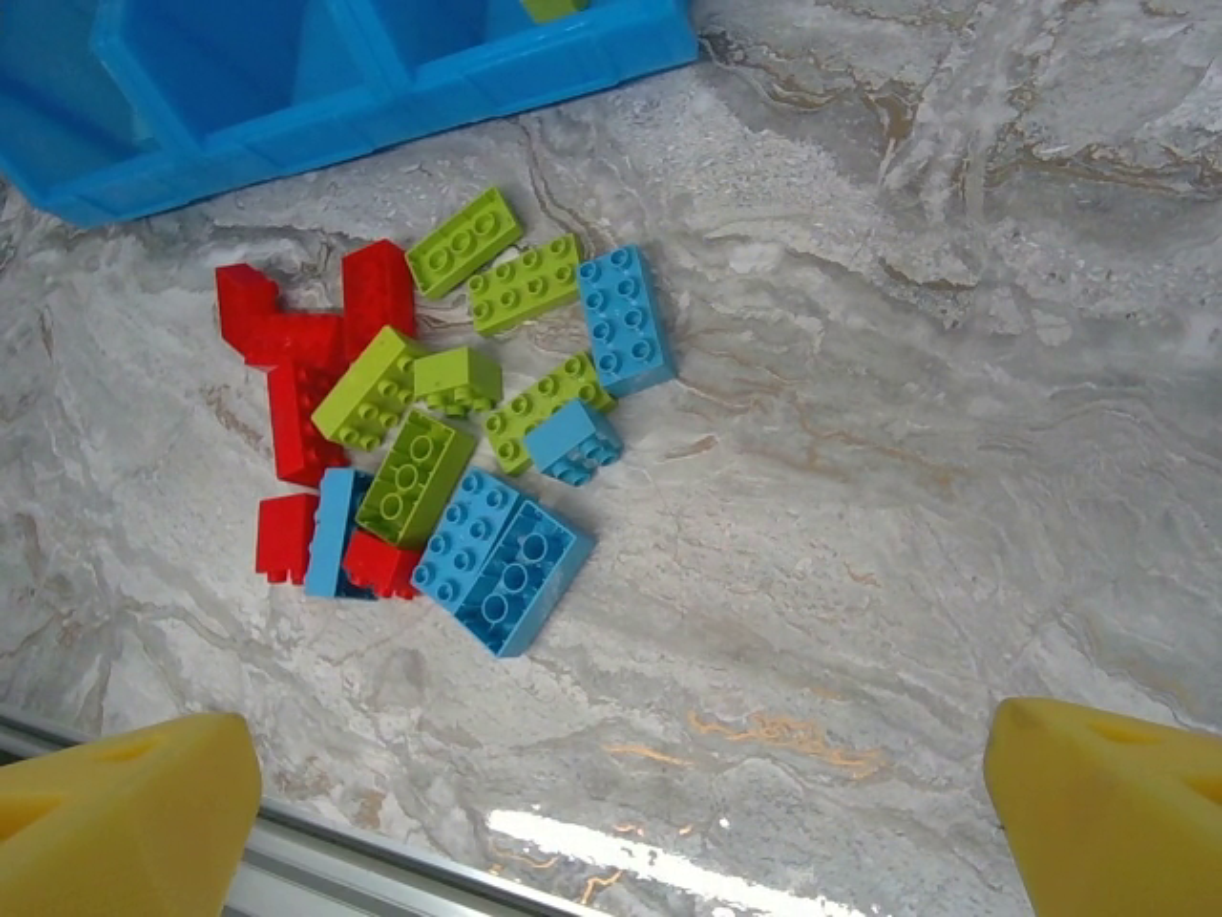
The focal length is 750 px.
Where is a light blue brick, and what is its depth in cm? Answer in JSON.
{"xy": [634, 358], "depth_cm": 32.6}
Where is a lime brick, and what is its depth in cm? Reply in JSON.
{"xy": [575, 381], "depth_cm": 35.1}
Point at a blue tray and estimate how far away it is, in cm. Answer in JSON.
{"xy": [142, 106], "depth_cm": 41.7}
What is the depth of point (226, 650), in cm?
41.7
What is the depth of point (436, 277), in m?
0.404
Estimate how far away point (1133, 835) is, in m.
0.069
